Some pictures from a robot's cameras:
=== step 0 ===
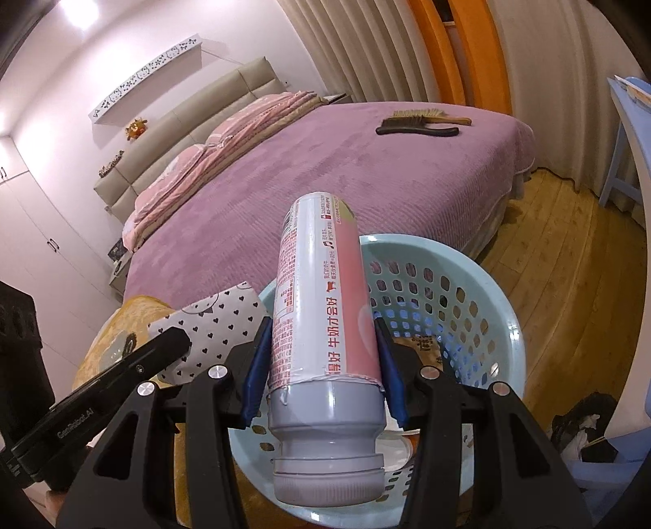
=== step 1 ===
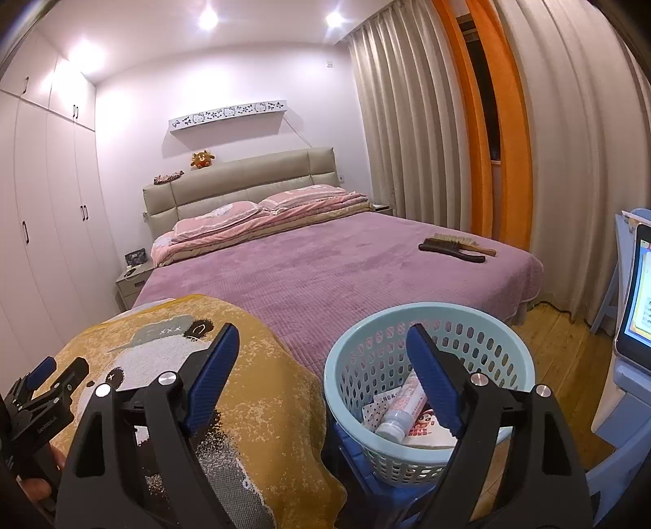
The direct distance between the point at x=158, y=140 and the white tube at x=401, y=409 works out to 261.8 centimeters.
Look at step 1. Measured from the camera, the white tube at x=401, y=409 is 29.0 centimeters away.
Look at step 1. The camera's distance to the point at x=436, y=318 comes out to 36.9 centimeters.
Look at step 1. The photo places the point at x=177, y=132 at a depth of 182.1 centimeters.
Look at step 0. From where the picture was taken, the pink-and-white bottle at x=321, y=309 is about 10.0 centimeters away.
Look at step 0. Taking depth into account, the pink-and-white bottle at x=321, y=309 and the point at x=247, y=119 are 175.1 centimeters apart.
